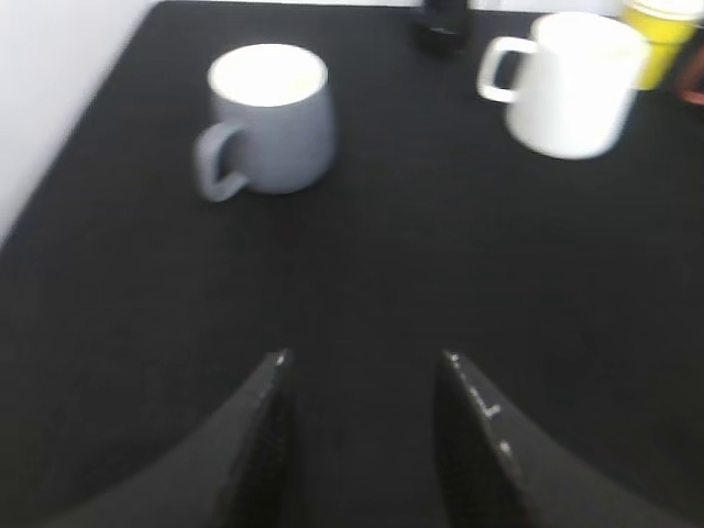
Query: Does the cup have a width below 1.8 inches? Yes or no?
Result: no
Query: right or left: where does the handle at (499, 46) have to go to get to the cup?
Result: left
Query: relative to the cup, is the handle down or up in the photo
Result: up
